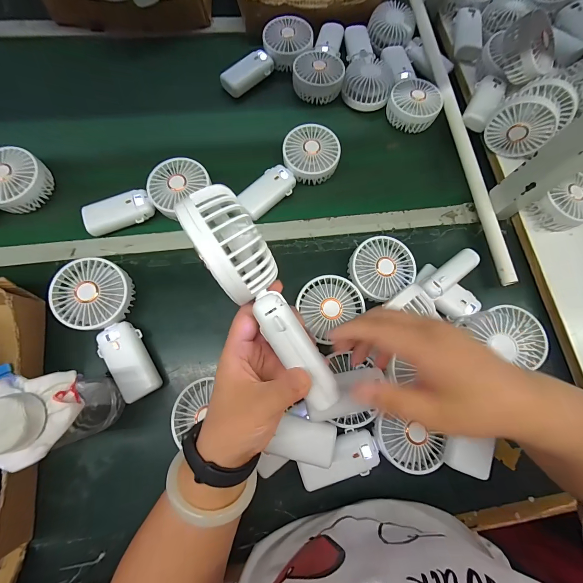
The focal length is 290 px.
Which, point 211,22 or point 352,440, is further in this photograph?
point 211,22

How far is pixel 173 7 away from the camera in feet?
1.685

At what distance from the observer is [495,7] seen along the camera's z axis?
1.685 feet

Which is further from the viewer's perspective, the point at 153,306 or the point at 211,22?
the point at 211,22

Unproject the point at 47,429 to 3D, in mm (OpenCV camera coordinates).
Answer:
(-204, 115, 243)

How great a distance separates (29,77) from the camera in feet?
1.448

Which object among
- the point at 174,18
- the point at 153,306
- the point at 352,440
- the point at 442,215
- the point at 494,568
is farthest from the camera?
the point at 174,18

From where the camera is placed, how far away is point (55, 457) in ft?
1.111

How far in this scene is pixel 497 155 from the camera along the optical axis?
475 mm

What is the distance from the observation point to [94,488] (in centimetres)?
33.7

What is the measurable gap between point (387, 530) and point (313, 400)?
0.159 meters

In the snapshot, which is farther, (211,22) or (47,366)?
(211,22)

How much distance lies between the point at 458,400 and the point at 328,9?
26.27 inches

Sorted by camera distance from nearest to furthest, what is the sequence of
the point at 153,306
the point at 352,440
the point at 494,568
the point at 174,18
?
the point at 494,568, the point at 352,440, the point at 153,306, the point at 174,18

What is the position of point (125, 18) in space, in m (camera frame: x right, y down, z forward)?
(-0.295, -0.486, 0.519)

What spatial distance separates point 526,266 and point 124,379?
1.940 ft

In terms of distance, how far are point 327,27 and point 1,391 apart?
711mm

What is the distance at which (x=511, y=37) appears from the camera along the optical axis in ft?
1.408

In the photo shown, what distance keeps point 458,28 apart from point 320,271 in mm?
520

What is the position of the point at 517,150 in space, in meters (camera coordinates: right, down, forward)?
(0.353, -0.220, 0.456)

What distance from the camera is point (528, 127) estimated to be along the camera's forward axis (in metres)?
0.421

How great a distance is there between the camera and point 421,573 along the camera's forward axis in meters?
0.198

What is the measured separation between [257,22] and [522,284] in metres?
0.625
